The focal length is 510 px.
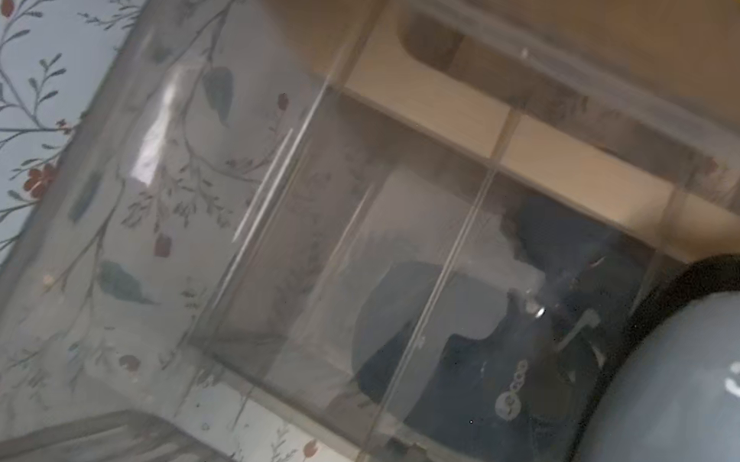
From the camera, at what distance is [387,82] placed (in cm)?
16.0

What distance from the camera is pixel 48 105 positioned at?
0.303 meters

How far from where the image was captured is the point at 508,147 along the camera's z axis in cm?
14.7

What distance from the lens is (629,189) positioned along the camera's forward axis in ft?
0.445

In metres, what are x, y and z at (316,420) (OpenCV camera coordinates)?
(-0.020, 0.076, 0.234)

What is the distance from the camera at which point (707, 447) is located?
9.2cm

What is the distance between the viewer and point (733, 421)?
0.297 ft

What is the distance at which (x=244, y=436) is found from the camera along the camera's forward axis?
0.243m

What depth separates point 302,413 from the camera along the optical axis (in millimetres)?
236

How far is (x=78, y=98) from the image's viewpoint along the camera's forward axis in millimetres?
300

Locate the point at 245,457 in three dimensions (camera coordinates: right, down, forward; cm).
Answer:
(-5.0, 9.0, 24.0)

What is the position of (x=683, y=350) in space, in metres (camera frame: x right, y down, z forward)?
(0.067, 0.024, 0.098)
